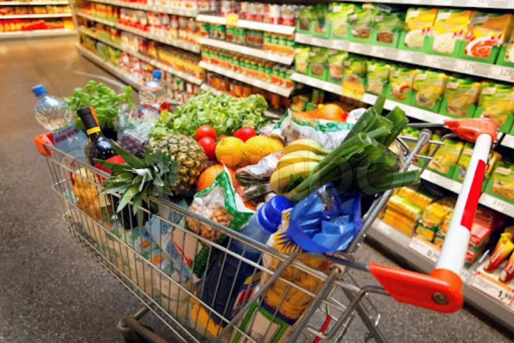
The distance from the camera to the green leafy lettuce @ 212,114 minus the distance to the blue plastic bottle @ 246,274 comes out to 41.3 centimetres.
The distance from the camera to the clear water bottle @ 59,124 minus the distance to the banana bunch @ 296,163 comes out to 49.5 centimetres.
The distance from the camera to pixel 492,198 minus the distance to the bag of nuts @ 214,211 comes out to 67.8 centimetres.
